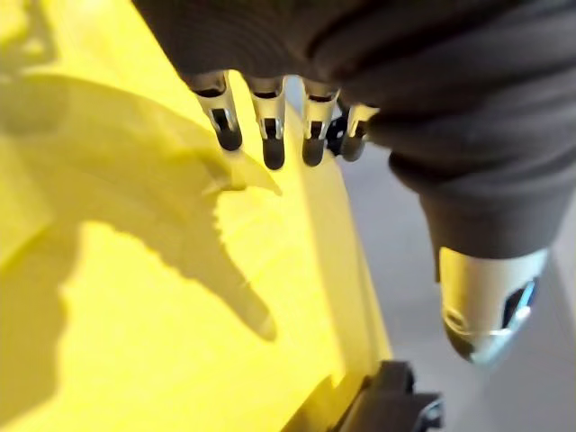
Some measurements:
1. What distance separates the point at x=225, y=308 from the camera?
Approximately 14.8 centimetres.
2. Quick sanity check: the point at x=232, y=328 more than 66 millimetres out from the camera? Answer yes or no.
Yes
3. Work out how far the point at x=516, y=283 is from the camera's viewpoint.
Looks like 8.1 centimetres.
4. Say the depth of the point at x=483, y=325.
It's roughly 9.4 centimetres from the lens.
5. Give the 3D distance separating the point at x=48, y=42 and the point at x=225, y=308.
I get 14.6 centimetres.
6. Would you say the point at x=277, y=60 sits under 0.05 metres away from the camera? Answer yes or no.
No
